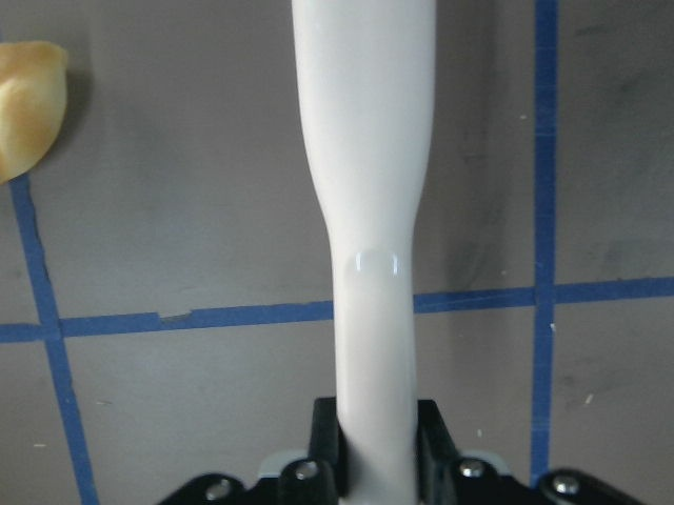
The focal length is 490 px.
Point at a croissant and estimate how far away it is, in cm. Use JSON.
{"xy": [34, 94], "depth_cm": 19.5}
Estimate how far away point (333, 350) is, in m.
0.246
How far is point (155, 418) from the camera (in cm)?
25.5
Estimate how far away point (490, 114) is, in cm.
21.9
